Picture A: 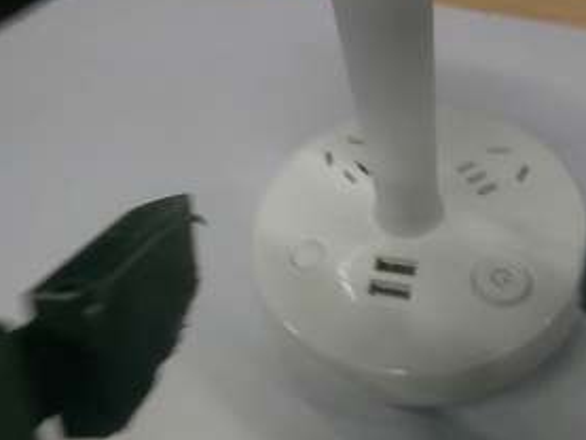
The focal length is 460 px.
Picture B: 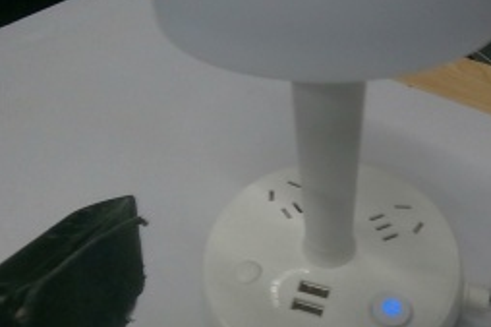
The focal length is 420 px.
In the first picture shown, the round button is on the right.
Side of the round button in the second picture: right.
